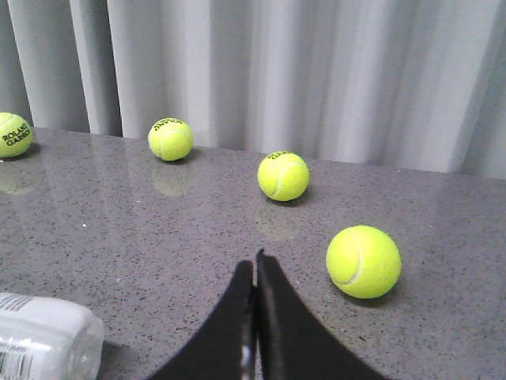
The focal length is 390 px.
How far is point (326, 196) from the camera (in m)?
0.54
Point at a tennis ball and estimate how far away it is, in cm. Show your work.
Location: (364, 263)
Edges: (326, 262), (401, 262)
Size in pixels = 401 - 326 = 75 px
Physical size ≈ 6.6 cm
Depth = focal length * physical size / size in pixels = 390 * 6.6 / 75 = 34.3 cm
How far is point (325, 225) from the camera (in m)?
0.48
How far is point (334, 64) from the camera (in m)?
0.62
